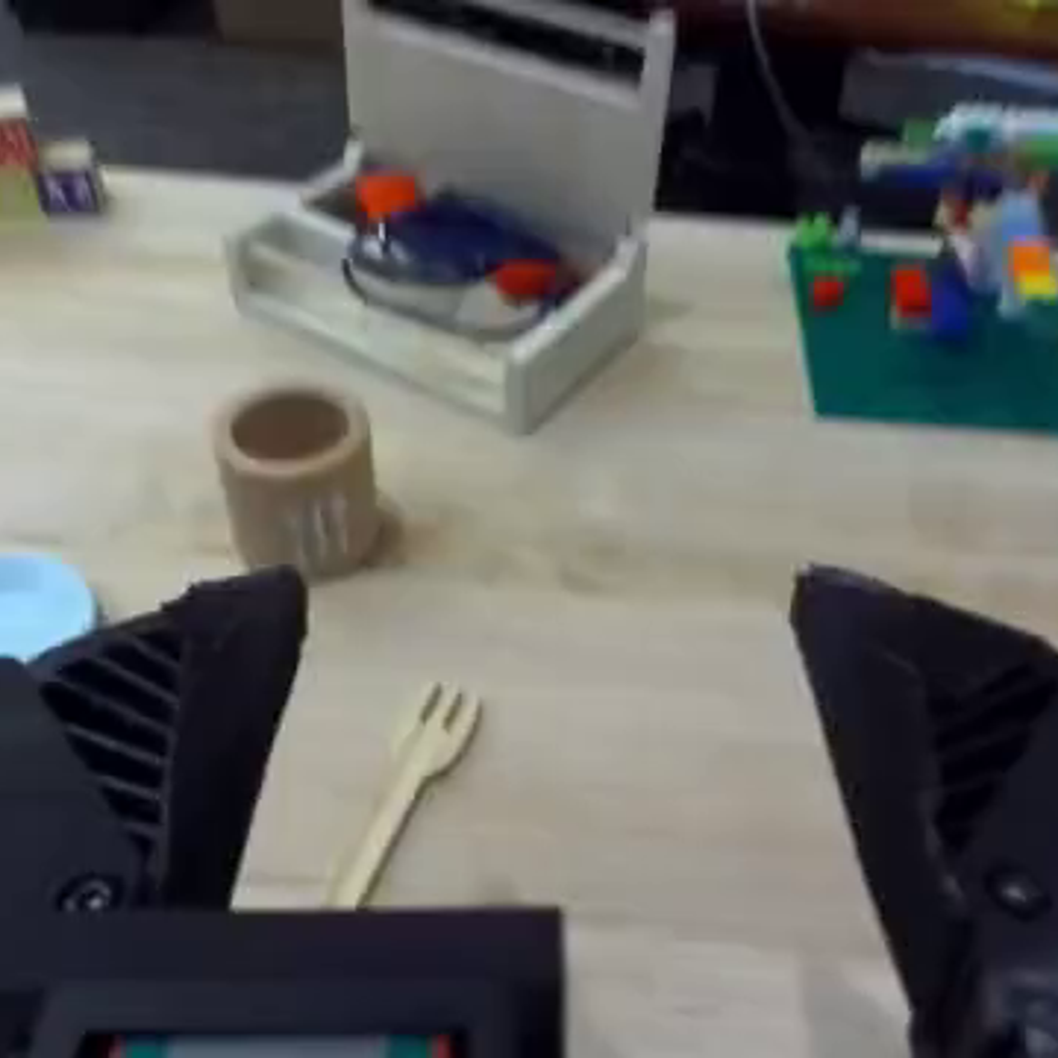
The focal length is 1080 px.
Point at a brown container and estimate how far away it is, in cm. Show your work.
Location: (292, 480)
Opposite edges: (282, 385), (317, 578)
Size in the image = √((317 − 282)² + (578 − 385)²) = 196 px
Actual size ≈ 7.8 cm
Distance = focal length × actual size ÷ size in the image = 1080 × 7.8 ÷ 196 = 43.0 cm
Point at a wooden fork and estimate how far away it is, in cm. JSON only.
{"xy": [407, 780], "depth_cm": 36.3}
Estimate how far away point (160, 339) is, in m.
0.546
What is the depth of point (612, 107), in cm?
49.7
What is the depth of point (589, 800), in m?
0.363
